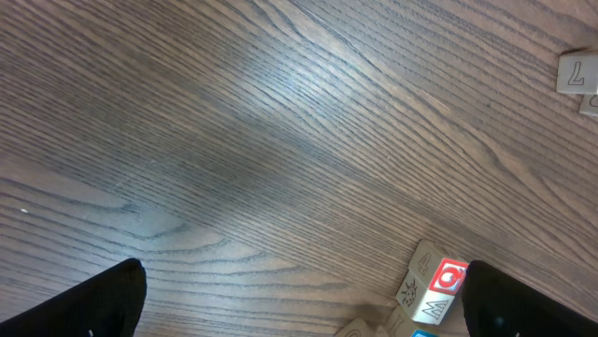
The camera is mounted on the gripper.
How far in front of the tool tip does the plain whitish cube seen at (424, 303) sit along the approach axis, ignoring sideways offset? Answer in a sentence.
The remaining forward travel before the fingers are even with the plain whitish cube seen at (424, 303) is 10.2 centimetres.
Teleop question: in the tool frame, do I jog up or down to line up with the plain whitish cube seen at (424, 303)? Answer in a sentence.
For pointing at the plain whitish cube seen at (424, 303), the required vertical shift in the gripper frame is down.
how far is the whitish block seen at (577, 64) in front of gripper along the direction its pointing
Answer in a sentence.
The whitish block seen at (577, 64) lies ahead of the gripper tips, along the gripper axis, by 17.0 centimetres.
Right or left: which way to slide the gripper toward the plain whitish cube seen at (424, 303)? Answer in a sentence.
Relative to my fingers, the plain whitish cube seen at (424, 303) is on my right.
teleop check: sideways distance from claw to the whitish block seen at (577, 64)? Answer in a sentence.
Lining my fingers up with the whitish block seen at (577, 64) takes a sideways move of 21.1 centimetres right.
